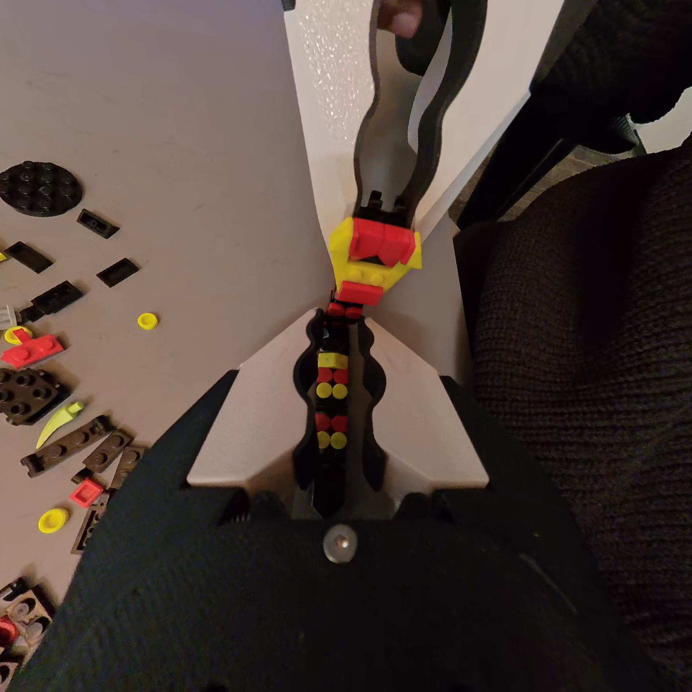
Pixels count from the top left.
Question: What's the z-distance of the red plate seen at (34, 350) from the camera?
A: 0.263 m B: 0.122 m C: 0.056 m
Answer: B: 0.122 m

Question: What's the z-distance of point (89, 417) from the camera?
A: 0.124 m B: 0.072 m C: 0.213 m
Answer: A: 0.124 m

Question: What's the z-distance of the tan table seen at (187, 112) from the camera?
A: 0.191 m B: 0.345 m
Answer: A: 0.191 m

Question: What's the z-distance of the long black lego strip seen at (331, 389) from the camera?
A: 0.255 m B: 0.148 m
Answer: B: 0.148 m

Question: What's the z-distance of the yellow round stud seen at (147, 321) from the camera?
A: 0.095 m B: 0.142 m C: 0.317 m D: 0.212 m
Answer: B: 0.142 m

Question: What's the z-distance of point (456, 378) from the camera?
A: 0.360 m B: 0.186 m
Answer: B: 0.186 m

